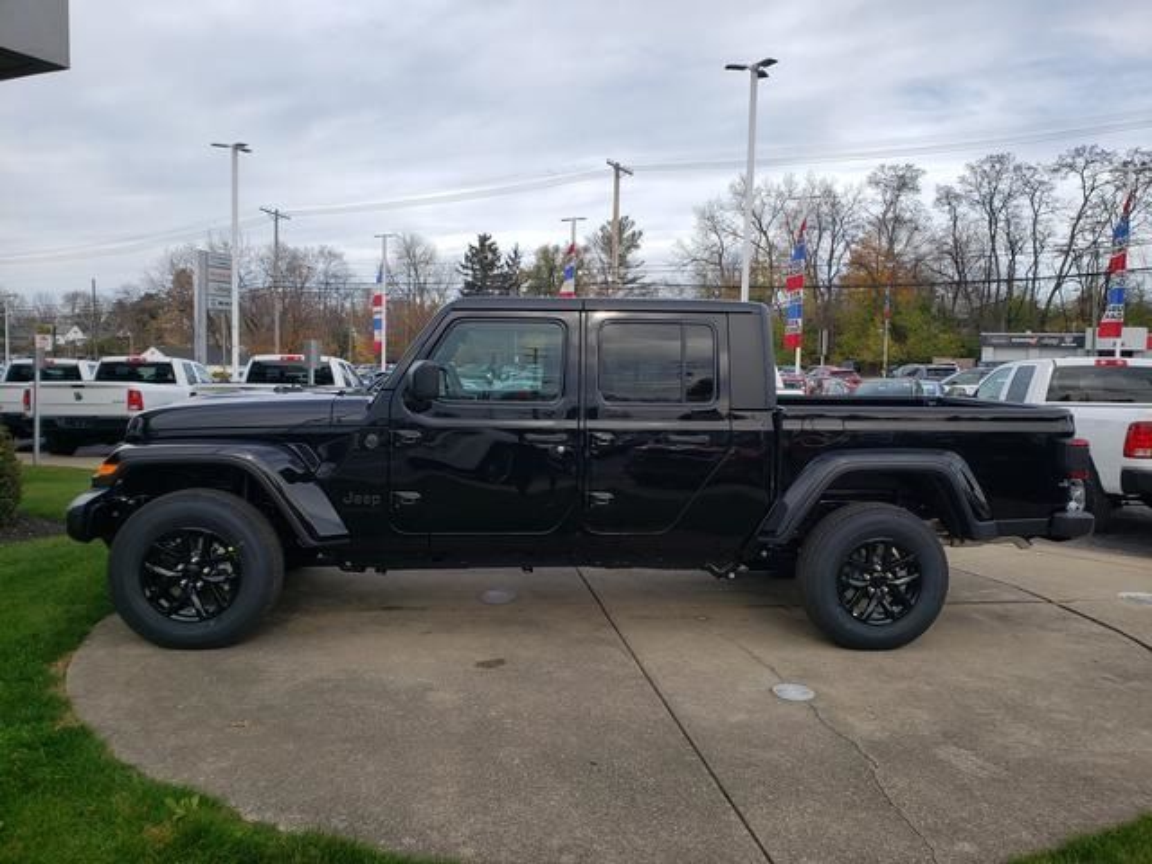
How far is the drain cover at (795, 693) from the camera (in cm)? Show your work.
Endpoints: (771, 691), (815, 693)
True size ≈ 21.3 cm
Size in pixels = √((815 − 771)² + (693 − 691)²) = 44 px
Focal length ≈ 920 px
Distance from the camera = focal length × true size / size in pixels = 920 × 21.3 / 44 = 445.4 cm
